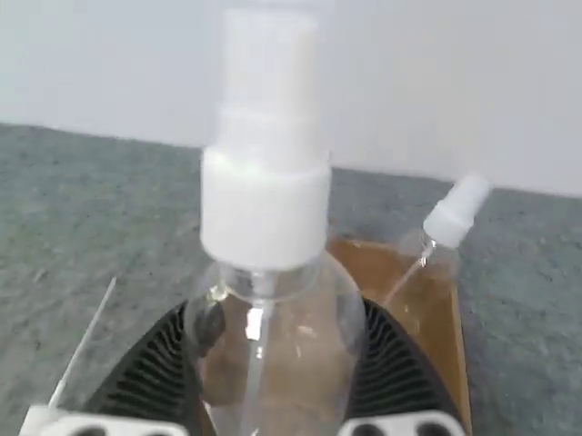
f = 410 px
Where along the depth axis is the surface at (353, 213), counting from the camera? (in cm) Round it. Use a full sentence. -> The camera sees the surface at (353, 213) at a depth of 40 cm.
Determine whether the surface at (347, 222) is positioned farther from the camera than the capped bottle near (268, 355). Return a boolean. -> True
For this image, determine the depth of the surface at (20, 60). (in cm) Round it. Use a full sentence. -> Measured from the camera, the surface at (20, 60) is 40 cm away.
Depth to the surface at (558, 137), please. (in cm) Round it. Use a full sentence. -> Seen from the camera, the surface at (558, 137) lies at a depth of 39 cm.
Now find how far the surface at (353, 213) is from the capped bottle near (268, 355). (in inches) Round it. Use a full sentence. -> The segment joining the capped bottle near (268, 355) and the surface at (353, 213) has a length of 12 in.
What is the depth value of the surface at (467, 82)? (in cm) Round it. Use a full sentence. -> Looking through the camera, the surface at (467, 82) is about 36 cm away.
